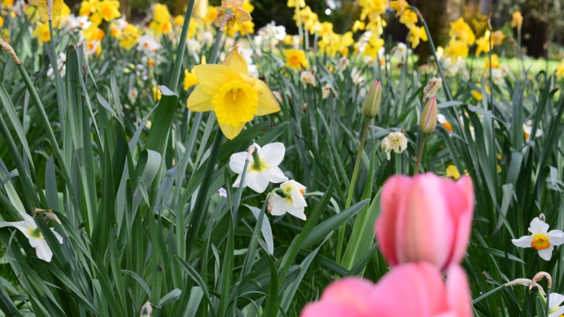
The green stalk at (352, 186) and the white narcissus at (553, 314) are 8 in apart.
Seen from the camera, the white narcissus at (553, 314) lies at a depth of 29 in.
